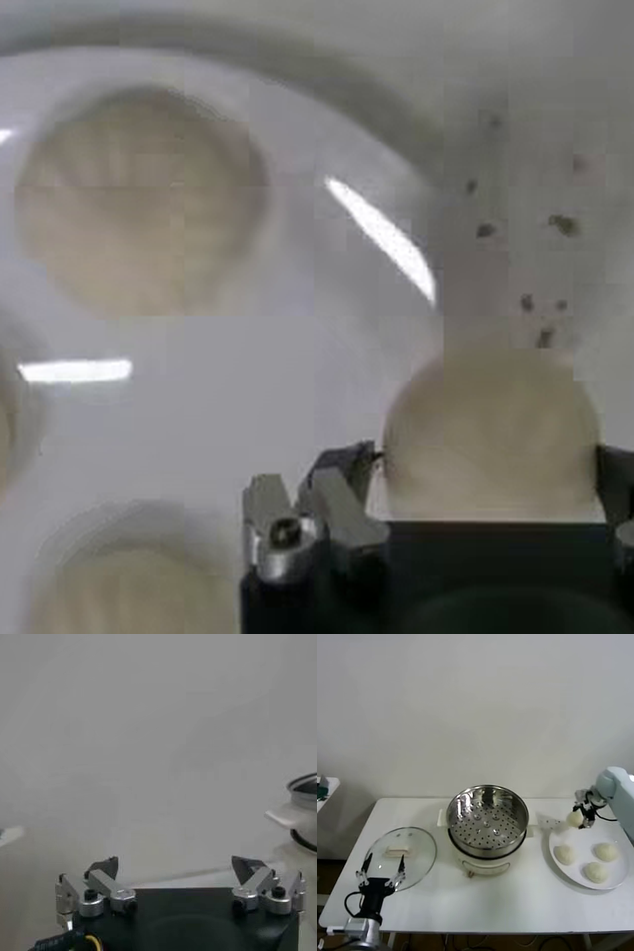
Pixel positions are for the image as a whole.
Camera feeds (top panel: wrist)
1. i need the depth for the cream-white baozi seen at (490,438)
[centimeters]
20.7 cm
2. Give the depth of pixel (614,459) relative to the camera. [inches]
7.8 in
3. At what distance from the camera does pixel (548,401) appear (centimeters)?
21.3 cm
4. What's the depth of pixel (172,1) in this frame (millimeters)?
307 mm
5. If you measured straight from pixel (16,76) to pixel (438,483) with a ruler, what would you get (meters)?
0.232 m
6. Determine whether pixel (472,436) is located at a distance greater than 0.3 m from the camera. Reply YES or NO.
NO
